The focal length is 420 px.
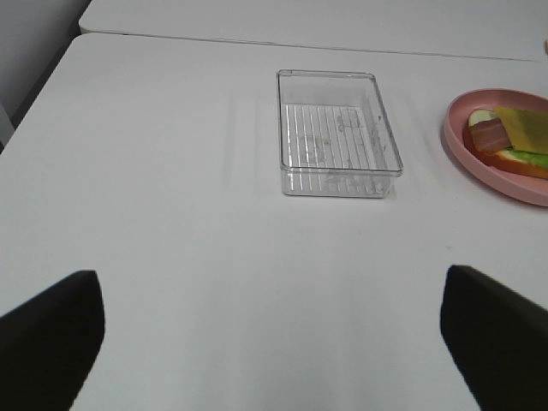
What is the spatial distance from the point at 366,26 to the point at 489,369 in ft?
2.464

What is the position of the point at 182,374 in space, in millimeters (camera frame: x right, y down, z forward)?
(-71, 150, 338)

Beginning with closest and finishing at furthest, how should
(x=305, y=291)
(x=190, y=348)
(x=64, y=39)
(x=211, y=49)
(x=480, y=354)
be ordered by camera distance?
(x=480, y=354)
(x=190, y=348)
(x=305, y=291)
(x=211, y=49)
(x=64, y=39)

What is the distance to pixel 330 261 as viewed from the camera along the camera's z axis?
423mm

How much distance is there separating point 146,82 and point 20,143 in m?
0.183

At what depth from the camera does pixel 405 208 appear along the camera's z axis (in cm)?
48.1

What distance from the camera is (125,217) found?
0.439 m

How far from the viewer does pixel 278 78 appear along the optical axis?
56.0cm

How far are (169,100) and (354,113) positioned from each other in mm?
257

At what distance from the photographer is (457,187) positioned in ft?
1.669

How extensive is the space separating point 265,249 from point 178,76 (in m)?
0.322

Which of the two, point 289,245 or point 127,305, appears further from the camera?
point 289,245

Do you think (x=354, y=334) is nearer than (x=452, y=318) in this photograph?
No

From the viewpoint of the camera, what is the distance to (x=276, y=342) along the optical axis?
361 mm

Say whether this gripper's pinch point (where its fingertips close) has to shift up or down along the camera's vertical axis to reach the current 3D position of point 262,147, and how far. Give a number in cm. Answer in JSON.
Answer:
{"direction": "up", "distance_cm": 8.0}

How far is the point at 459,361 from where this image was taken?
0.113 meters

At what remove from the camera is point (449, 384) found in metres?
0.348

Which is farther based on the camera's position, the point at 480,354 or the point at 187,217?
the point at 187,217

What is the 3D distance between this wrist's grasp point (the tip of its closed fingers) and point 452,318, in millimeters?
50

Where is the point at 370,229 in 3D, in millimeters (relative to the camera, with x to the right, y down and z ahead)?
(106, 46, 456)

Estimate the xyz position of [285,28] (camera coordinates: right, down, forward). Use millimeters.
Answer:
(23, -274, 737)

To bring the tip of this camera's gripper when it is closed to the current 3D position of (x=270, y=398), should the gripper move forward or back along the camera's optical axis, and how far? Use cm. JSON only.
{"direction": "forward", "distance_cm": 20.9}

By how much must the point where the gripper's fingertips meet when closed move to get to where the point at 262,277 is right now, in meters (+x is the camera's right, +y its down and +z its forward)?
(-0.009, 0.056, 0.283)

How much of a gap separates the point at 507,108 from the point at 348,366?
414 mm

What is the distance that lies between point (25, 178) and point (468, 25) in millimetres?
774

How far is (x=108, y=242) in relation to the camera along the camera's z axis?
16.44 inches

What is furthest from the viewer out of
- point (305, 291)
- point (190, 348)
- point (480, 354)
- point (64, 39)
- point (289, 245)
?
point (64, 39)
